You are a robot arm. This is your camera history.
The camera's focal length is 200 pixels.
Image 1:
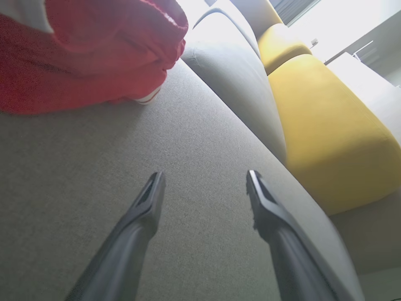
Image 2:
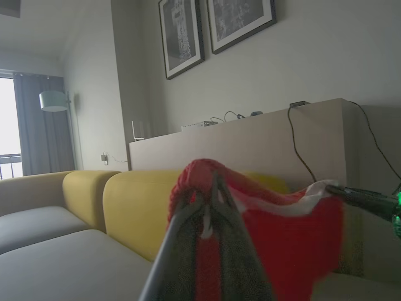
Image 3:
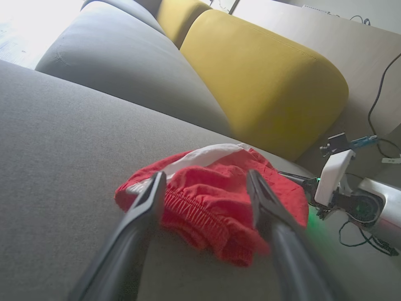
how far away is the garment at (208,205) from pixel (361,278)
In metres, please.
0.359 m

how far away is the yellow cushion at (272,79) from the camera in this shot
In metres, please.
0.705 m

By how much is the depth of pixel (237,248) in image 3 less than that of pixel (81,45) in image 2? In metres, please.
2.267 m

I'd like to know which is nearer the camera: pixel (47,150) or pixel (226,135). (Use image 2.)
pixel (226,135)

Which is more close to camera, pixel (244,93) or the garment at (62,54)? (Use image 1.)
the garment at (62,54)

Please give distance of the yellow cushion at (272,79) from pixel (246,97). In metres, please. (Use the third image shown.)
0.111 m

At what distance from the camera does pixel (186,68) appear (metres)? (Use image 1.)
0.419 m

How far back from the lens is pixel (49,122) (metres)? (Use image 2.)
3.105 m

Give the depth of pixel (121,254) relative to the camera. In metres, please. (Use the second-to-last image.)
0.860 m

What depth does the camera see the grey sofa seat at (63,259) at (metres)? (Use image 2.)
0.848 m

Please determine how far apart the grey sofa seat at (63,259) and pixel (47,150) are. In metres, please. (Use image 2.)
2.809 m

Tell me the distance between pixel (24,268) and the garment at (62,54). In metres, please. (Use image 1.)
0.144 m

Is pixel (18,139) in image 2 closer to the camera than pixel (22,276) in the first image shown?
no

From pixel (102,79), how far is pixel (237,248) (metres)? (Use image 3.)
0.497 m

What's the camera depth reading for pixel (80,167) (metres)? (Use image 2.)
2.983 m

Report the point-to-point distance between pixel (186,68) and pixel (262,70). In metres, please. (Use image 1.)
1.066 m

